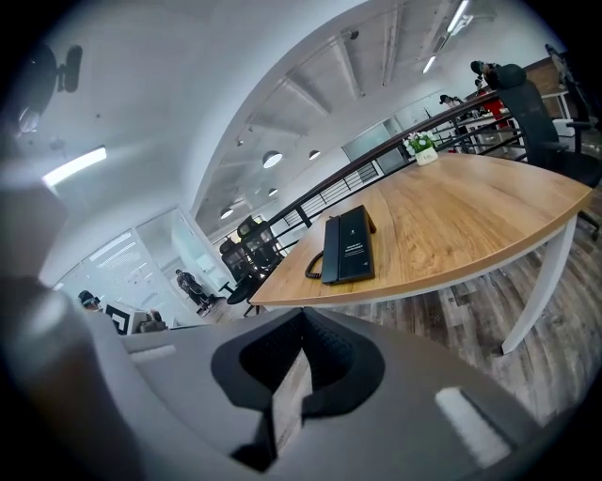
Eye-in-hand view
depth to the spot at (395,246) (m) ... 0.30
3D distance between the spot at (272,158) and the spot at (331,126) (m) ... 3.19
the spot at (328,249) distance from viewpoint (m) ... 0.36
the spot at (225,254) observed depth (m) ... 2.13
